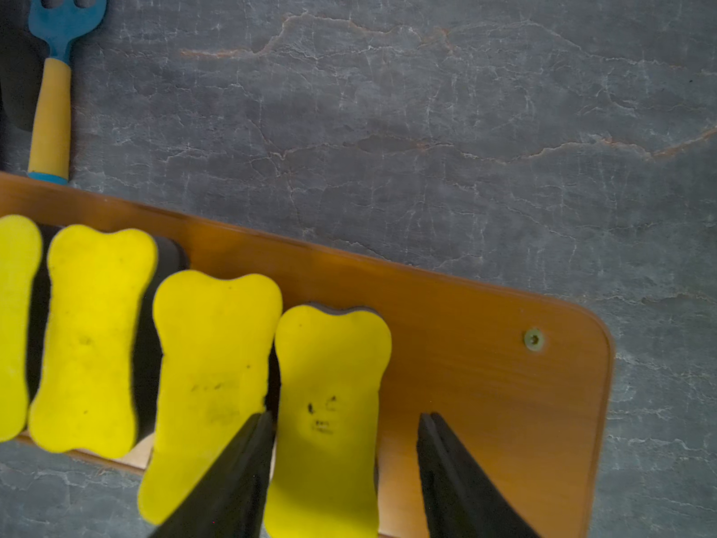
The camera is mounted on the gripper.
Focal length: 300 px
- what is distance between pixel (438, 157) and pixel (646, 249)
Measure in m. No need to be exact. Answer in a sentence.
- The 3D distance between pixel (438, 157) and pixel (646, 249) comes to 0.19 metres.
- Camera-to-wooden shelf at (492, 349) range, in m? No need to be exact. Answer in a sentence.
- The estimated depth of the wooden shelf at (492, 349) from the camera is 0.12 metres.
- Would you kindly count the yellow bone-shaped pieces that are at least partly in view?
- Four pieces
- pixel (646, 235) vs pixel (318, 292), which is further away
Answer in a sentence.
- Comparing how far pixel (646, 235) and pixel (318, 292) are from the camera, the farther is pixel (646, 235).
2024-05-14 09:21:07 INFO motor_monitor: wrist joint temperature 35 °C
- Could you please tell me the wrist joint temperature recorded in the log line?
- The recorded wrist joint temperature is 35 °C.
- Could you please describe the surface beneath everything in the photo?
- A dark grey, stone-like surface with veins
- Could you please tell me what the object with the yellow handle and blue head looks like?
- It looks like a slotted kitchen utensil, such as a toy spatula.
